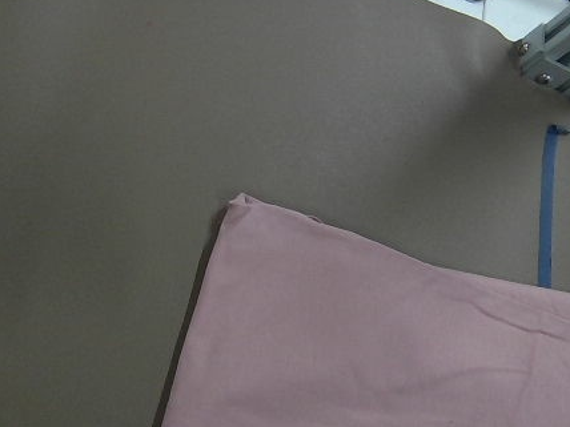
Question: How far away from the viewer does the point at column 413, row 71 sit? Round it.
Answer: approximately 41 centimetres

Question: Camera distance of the point at column 44, row 361? Round it.
Answer: approximately 27 centimetres

Question: please estimate depth for the point at column 349, row 403
Round it.
Answer: approximately 32 centimetres

Question: does the point at column 93, row 306 exceed 20 centimetres in distance from the camera
Reply YES or NO.
Answer: YES

Question: What distance separates the point at column 44, row 361 from the point at column 413, row 71? Round it.
Answer: approximately 29 centimetres

Question: Need depth of the point at column 382, row 111 from the camera. Round it.
Answer: approximately 39 centimetres

Question: Which is closer to the camera if you compare the point at column 29, row 422 and the point at column 569, row 181?
Answer: the point at column 29, row 422

